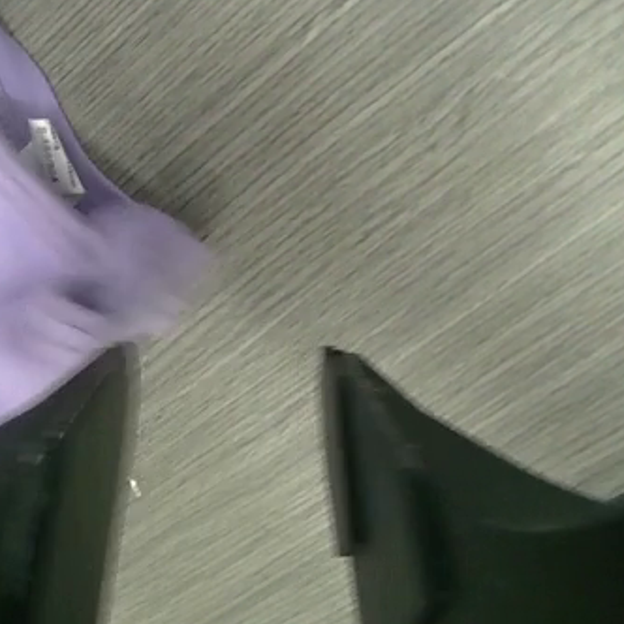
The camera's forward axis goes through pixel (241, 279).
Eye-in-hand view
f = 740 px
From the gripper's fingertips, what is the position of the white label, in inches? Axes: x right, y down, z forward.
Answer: [-2.4, -2.3, 3.5]
